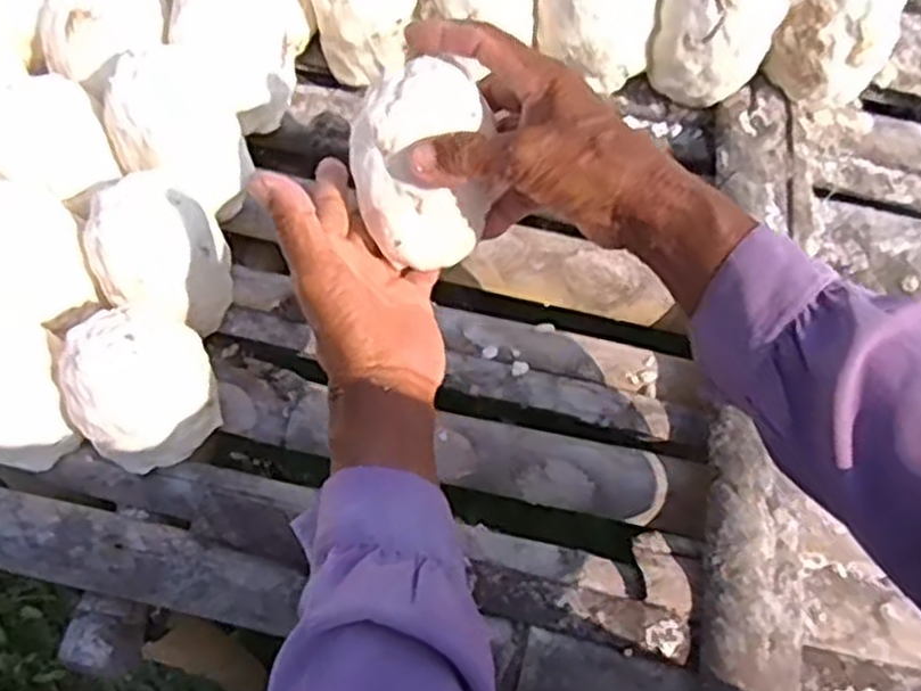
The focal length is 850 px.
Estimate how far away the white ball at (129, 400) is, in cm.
50.5
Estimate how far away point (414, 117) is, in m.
0.43
